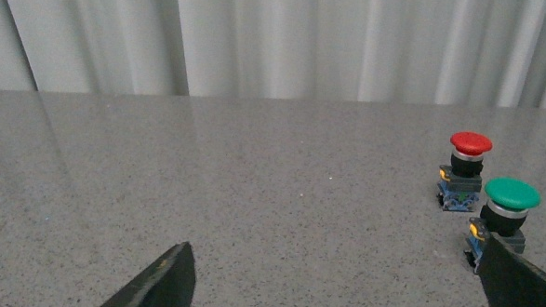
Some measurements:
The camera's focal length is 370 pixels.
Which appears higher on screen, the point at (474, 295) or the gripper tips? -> the gripper tips
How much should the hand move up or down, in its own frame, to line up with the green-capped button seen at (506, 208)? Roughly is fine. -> down 9 cm
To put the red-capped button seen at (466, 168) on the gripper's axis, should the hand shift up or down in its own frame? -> down
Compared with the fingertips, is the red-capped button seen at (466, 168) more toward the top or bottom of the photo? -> top
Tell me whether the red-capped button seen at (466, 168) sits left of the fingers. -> no
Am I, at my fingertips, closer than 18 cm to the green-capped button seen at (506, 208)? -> no
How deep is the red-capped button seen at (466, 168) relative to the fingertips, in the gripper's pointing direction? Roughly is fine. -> 24 cm
